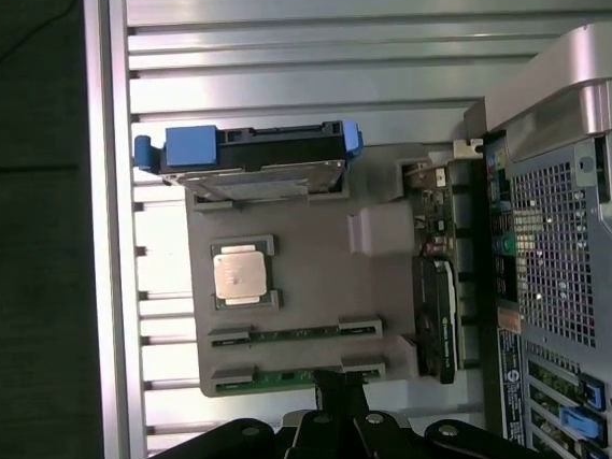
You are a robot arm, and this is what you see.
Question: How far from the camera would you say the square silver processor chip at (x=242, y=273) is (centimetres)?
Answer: about 35.8 cm

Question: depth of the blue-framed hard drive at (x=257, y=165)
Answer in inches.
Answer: about 8.9 in

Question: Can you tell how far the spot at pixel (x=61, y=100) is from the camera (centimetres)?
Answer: about 126.0 cm

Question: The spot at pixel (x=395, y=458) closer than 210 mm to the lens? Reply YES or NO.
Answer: YES

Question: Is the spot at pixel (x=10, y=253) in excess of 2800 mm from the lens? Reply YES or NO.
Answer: NO

